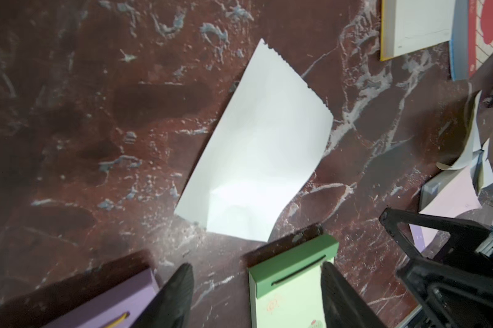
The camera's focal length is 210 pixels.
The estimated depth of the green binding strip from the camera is 0.18 m.
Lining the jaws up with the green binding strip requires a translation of 0.02 m right and 0.08 m down.
